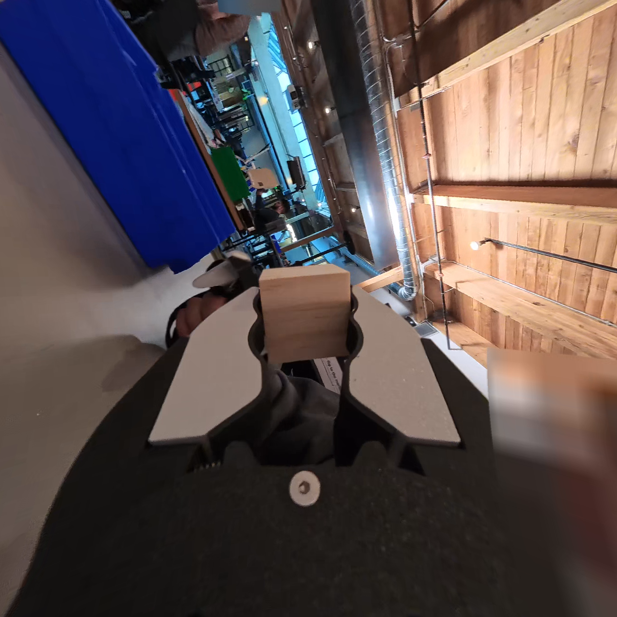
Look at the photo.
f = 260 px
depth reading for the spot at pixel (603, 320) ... 249 centimeters
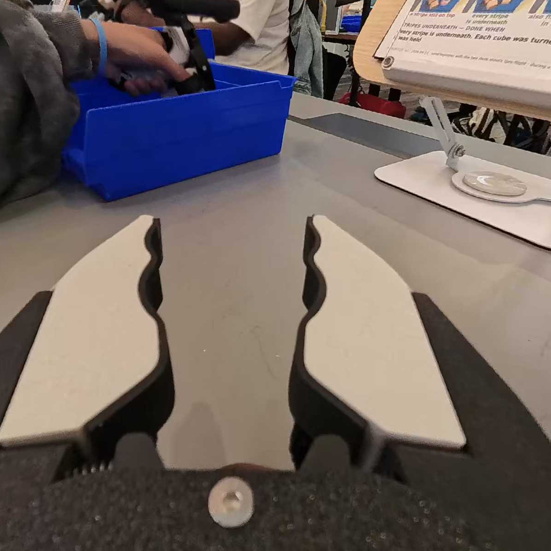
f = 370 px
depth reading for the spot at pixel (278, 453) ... 19 centimeters
